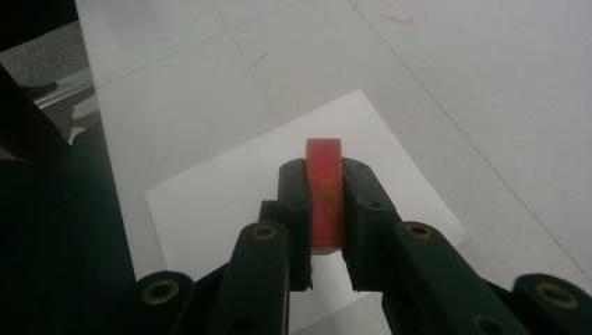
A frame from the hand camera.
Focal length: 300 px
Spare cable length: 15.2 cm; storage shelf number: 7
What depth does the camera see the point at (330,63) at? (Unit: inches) Roughly 8.1in.
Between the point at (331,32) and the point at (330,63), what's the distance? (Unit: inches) Roughly 1.1in.
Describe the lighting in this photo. Dim
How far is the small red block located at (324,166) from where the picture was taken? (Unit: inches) Roughly 3.7in.
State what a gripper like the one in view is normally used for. Grasping and holding objects
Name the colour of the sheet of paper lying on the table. White
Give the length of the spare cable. 15.2 cm
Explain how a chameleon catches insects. It shoots out its long, sticky tongue to grab them.
